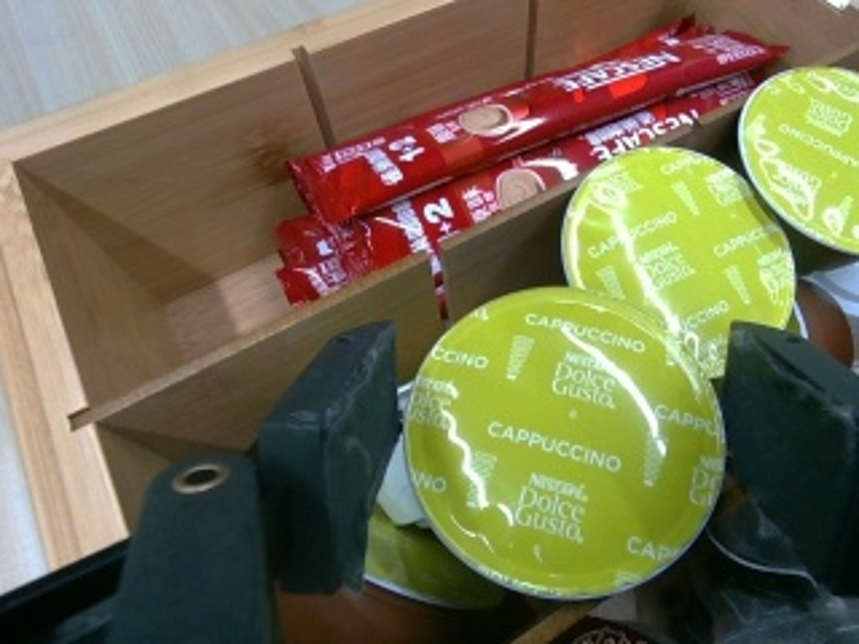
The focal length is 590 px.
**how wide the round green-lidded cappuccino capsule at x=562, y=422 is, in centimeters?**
Maybe 4.5 centimeters.

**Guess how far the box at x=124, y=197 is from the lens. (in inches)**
5.8 inches, roughly.

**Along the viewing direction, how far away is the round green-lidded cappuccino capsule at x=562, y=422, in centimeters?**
I'd estimate 8.3 centimeters.

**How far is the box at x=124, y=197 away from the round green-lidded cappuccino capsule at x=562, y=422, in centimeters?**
I get 13.2 centimeters.

